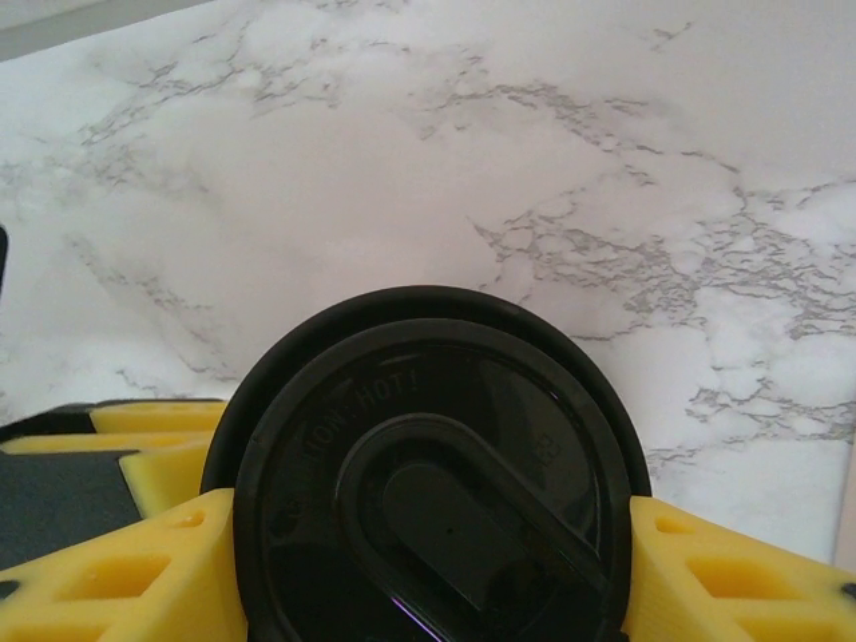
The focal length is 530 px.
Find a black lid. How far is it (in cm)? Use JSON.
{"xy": [435, 482], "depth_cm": 8.9}
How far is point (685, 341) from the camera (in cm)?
18.5
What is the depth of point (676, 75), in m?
0.189
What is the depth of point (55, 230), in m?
0.290
